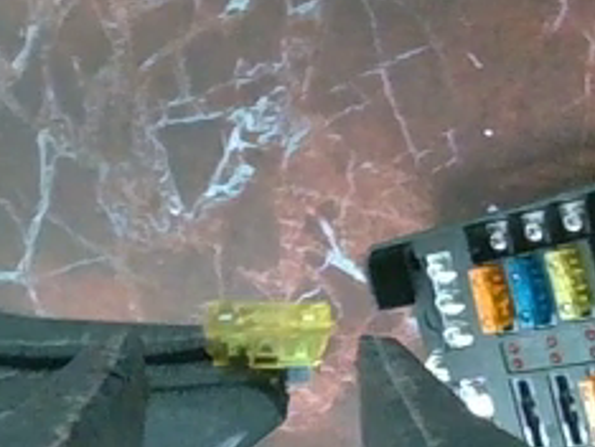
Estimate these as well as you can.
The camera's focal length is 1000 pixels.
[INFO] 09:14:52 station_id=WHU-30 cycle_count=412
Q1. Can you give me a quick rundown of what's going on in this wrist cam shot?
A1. Dark gripper jaws come in from the bottom edge, with a translucent yellow fuse near the left one. A black fuse box with colored fuses sits at the right, partly out of frame. It's all on a reddish-brown, marble-patterned surface.

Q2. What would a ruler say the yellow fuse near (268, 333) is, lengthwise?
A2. Around 1.9 centimetres, longest side.

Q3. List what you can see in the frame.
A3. I can see dark gripper jaws, a loose yellow fuse, a black fuse box holding orange, blue and yellow fuses, and a marble-patterned surface.

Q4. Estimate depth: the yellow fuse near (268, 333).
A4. The camera is 15.6 centimetres from the yellow fuse near (268, 333).

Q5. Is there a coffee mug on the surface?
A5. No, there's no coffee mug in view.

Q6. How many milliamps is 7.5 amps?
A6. 7.5 amps is 7,500 milliamps.

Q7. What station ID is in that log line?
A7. The station ID is WHU-30.

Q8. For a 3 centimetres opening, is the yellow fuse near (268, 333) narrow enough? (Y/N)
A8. Y

